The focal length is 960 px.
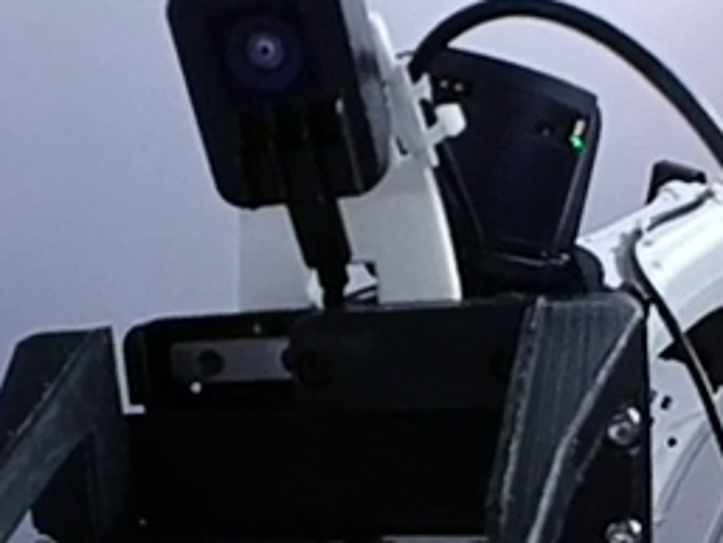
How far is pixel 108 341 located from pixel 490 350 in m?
0.080

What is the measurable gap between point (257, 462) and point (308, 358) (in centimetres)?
3.0

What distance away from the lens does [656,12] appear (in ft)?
2.301

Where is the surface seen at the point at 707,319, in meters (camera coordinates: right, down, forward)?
(0.195, 0.025, 0.517)

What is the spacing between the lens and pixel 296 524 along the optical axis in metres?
0.207

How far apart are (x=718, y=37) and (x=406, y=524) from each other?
0.626 meters

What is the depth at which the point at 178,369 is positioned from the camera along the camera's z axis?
8.48 inches

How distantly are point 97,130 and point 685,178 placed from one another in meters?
0.399

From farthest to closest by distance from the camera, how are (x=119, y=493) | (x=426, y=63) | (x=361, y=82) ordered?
1. (x=426, y=63)
2. (x=119, y=493)
3. (x=361, y=82)

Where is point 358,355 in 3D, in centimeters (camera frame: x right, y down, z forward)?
(-0.1, 1.7, 19.1)

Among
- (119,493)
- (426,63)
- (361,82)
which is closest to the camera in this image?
(361,82)

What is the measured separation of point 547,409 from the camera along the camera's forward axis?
0.479 feet

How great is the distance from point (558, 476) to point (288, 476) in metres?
0.086

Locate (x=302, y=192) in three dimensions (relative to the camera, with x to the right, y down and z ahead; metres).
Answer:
(-0.012, -0.015, 0.187)

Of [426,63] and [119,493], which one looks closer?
[119,493]

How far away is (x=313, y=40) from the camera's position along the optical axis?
0.569ft

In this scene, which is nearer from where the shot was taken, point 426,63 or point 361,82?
point 361,82

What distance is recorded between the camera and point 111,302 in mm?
687

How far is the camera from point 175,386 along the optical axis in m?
0.216

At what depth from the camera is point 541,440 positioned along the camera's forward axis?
0.139m

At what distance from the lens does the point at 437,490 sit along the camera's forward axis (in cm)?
20.0

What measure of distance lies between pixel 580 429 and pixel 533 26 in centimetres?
59.2
